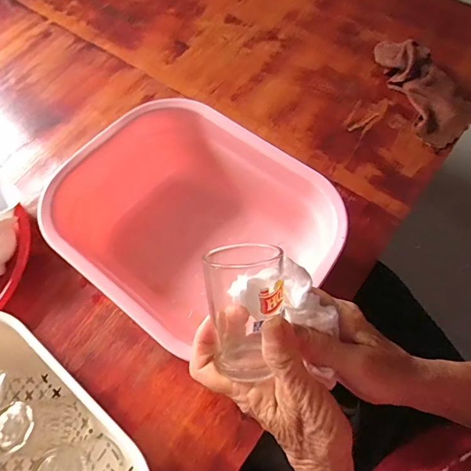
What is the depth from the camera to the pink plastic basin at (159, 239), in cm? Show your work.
Edges: (127, 113), (320, 283)
Real size across the view ≈ 29.9 cm
Size in the image = √((320 - 127)² + (283 - 113)²) = 257 px
Focal length ≈ 410 px
Depth = focal length × real size / size in the image = 410 × 29.9 / 257 = 47.7 cm
